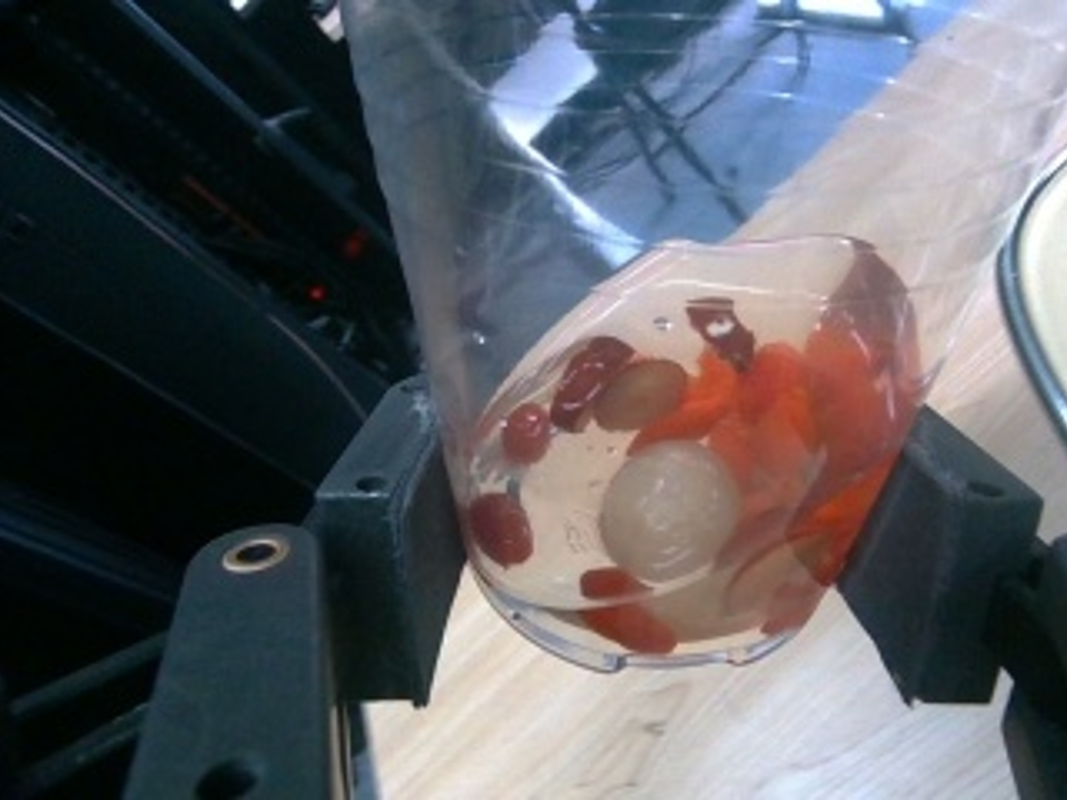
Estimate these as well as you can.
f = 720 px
The plastic cup sits 7 cm from the camera.
